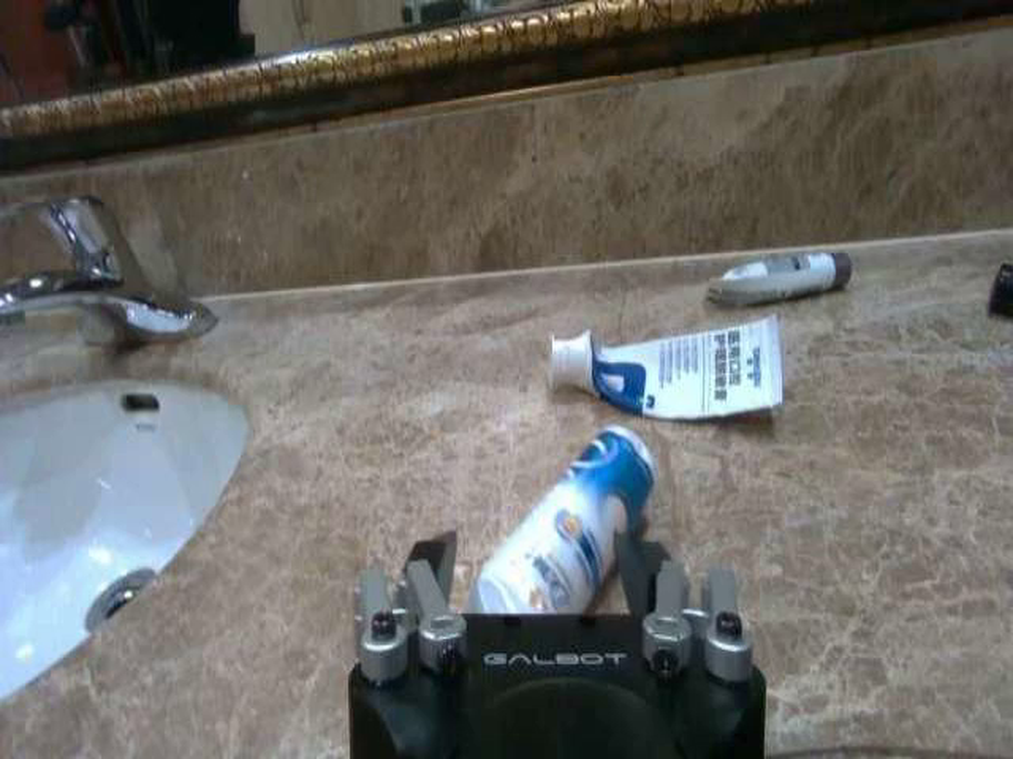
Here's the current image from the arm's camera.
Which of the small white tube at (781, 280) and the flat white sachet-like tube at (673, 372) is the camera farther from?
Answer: small white tube
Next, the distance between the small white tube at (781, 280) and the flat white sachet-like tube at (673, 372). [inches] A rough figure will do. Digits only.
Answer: 5
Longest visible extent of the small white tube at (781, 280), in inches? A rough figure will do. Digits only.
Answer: 4
